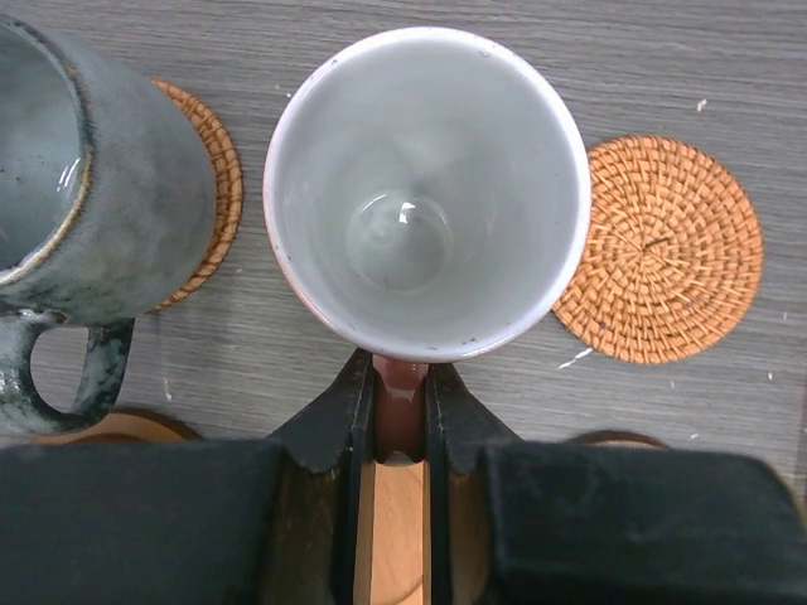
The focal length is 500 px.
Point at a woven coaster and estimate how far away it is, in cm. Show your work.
Pixel: (668, 276)
Edge pixels: (642, 361), (690, 146)
Size in pixels = sqrt((690 - 642)^2 + (361 - 146)^2) = 220 px
True size ≈ 9.5 cm
Depth = focal length * true size / size in pixels = 500 * 9.5 / 220 = 21.6 cm
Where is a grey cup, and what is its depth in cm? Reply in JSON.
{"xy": [107, 192], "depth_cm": 13.5}
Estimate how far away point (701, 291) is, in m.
0.210
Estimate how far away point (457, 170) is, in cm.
12.8
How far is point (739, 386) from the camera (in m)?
0.215
